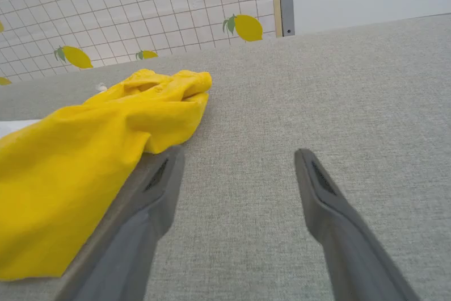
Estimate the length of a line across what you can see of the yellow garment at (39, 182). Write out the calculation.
True size ≈ 8.2 cm
Edge pixels: (20, 129), (69, 263)
Apparent size = sqrt((69 - 20)^2 + (263 - 129)^2) = 143 px
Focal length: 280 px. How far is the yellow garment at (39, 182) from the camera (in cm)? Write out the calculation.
Distance from the camera = focal length * true size / apparent size = 280 * 8.2 / 143 = 16.1 cm
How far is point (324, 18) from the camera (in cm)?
98.2
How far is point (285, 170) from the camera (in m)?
0.181
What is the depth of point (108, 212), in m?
0.181
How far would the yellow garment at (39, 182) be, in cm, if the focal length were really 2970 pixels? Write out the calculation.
Distance from the camera = focal length * true size / apparent size = 2970 * 8.2 / 143 = 170.3 cm
